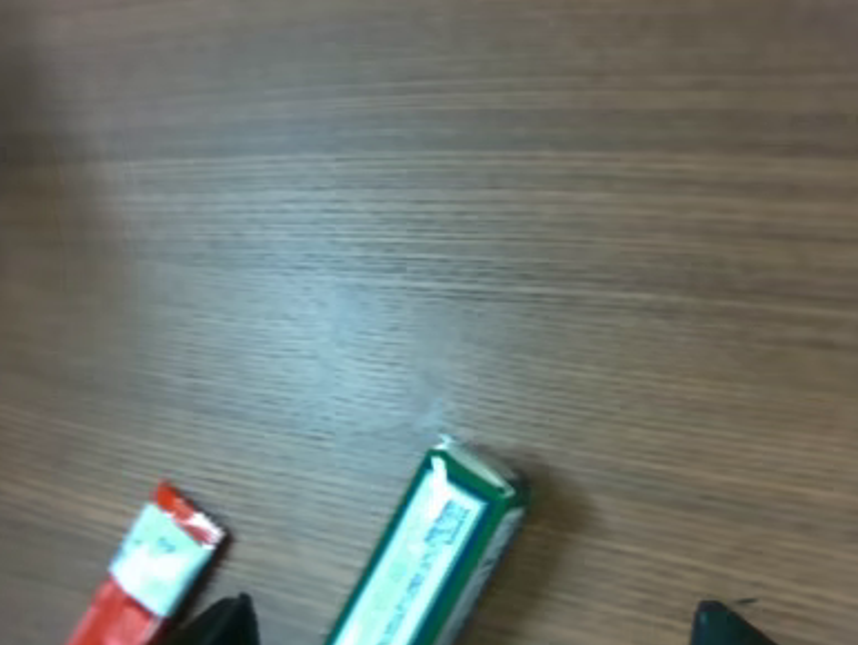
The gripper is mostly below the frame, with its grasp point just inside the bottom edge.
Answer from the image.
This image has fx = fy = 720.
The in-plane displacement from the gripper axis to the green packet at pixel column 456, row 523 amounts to 0.4 centimetres left and 3.5 centimetres down.
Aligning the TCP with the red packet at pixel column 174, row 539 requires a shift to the left.
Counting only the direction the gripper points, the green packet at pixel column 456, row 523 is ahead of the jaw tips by 7.1 centimetres.
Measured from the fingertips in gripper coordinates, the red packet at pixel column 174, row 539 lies 9.7 centimetres left, 7.6 centimetres down and 11.7 centimetres forward.
